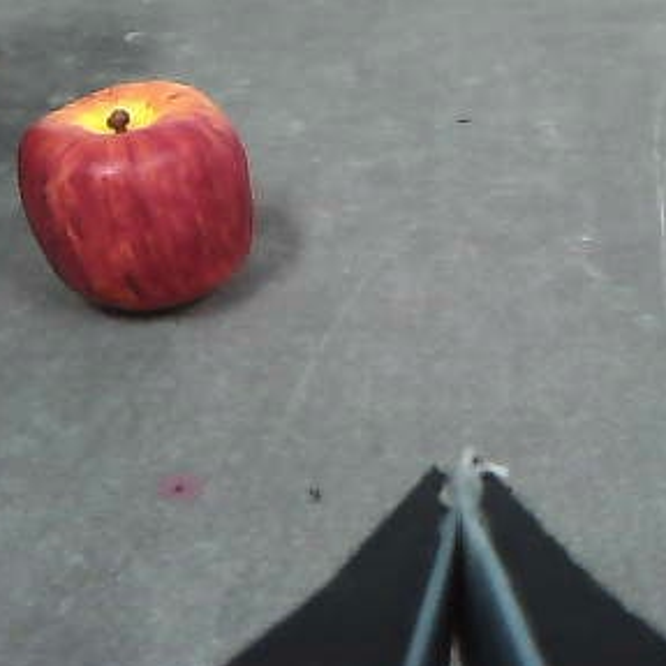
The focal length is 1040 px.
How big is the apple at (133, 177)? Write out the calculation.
Actual size ~ 7.6 cm
Opposite edges: (104, 89), (176, 304)
Apparent size = sqrt((176 - 104)**2 + (304 - 89)**2) = 227 px
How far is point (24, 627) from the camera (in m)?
0.249
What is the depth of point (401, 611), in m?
0.090
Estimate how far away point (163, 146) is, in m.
0.322
